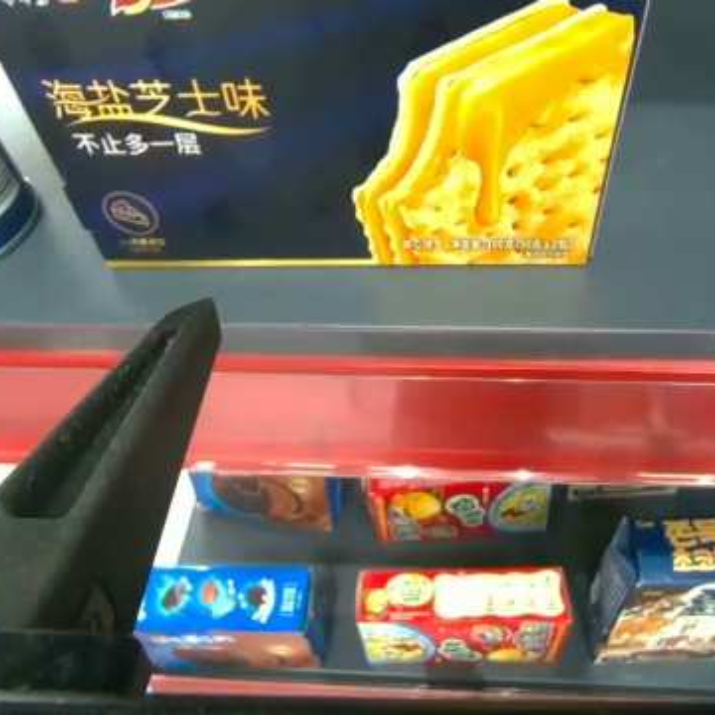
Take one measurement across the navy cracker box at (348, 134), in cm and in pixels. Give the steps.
Real span ≈ 16.5 cm
Opposite edges: (40, 134), (616, 134)
Span in the image = 616 − 40 = 576 px
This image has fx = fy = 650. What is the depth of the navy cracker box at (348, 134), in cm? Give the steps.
Distance = focal length × real span / span in the image = 650 × 16.5 / 576 = 18.6 cm
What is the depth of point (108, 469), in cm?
8.3
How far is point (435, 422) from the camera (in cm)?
20.9
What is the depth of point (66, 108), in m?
0.18
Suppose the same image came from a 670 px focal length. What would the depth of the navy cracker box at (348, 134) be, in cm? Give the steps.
Distance = focal length × real span / span in the image = 670 × 16.5 / 576 = 19.2 cm
